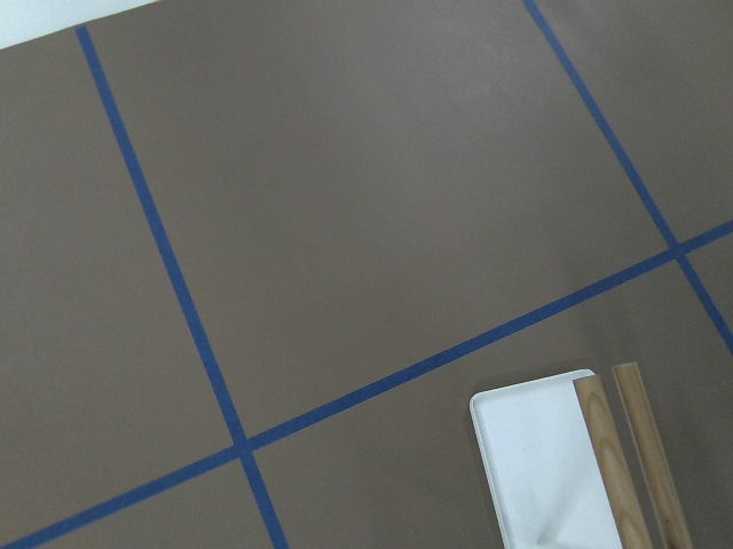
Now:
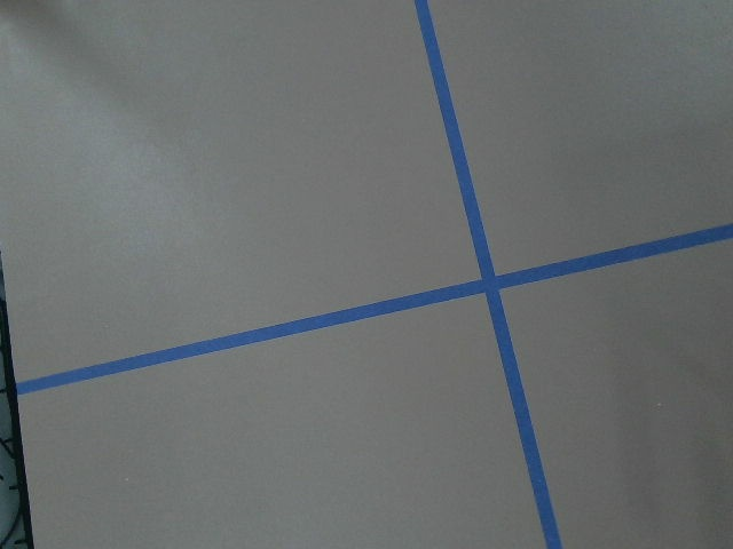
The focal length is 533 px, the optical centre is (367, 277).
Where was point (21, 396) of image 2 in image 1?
out of view
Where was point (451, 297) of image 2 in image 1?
[206, 470]
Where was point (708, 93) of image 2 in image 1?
[406, 240]
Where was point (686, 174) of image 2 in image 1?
[400, 313]
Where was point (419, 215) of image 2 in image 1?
[164, 391]
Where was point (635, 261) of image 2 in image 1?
[369, 400]
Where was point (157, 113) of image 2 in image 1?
out of view
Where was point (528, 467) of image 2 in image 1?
out of view
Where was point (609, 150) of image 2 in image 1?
[333, 301]
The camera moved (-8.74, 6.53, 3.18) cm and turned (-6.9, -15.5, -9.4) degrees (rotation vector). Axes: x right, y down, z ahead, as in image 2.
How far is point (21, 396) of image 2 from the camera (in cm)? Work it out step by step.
In image 1: out of view, so can't triangulate
Estimated depth ≈ 44.1 cm
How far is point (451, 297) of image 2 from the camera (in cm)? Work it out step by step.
In image 1: (206, 470)
Lens distortion: small
Without the rotation = (206, 470) rotated by (6.9, 15.5, 9.4) degrees = (335, 378)
Disparity in x = 335 - 451 = -116 px
Pixels from centre = 335 - 367 = -32 px
Depth = (focal length × move right - pixels from centre × move ahead) / disparity = (533 × (-8.74) - (-32) × 3.18) / (-116) = (-4658.42 - (-101.76)) / (-116) = -4556.66 / (-116) = 39.3 cm
